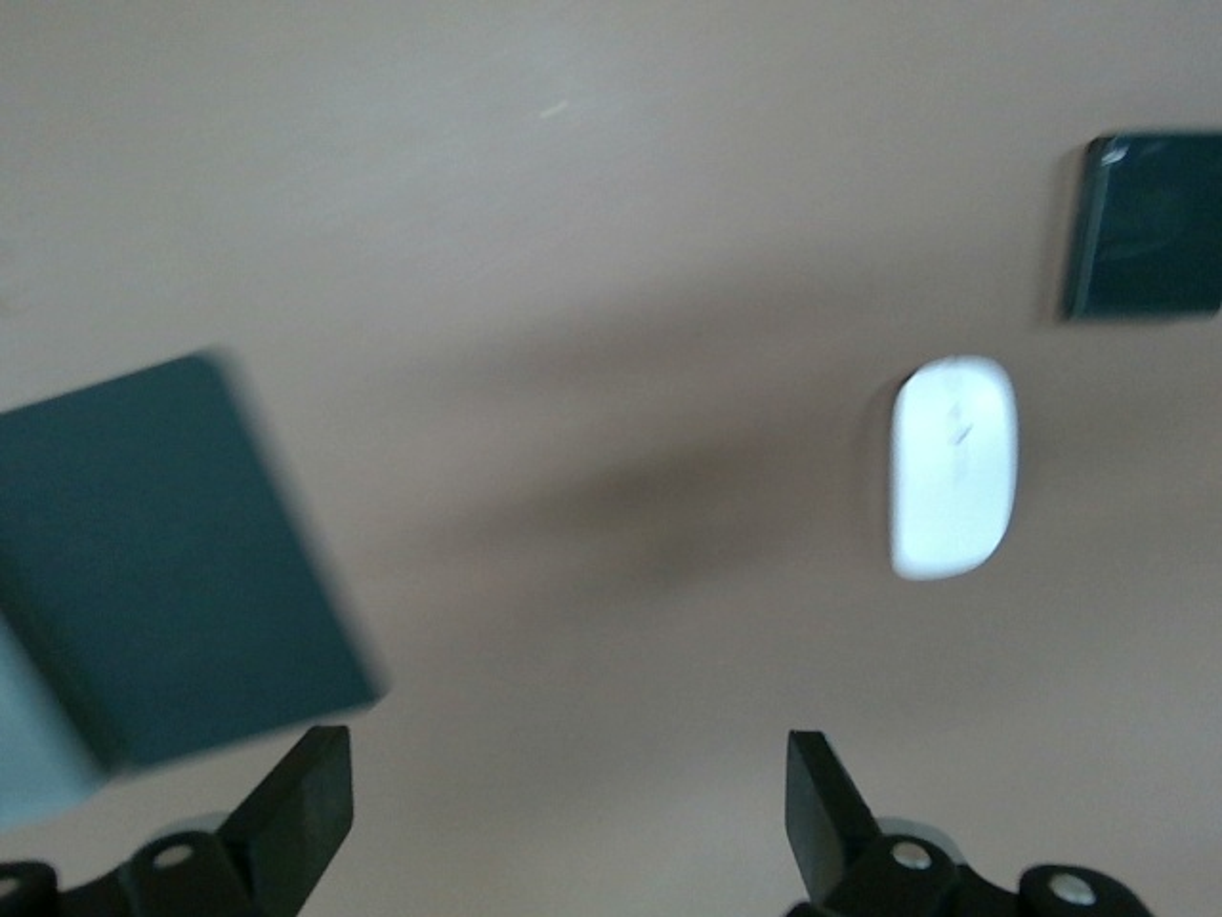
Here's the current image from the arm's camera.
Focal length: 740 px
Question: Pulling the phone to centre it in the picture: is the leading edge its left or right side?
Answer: left

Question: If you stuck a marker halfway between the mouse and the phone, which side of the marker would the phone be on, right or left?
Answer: right

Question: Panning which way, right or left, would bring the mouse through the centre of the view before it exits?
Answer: right

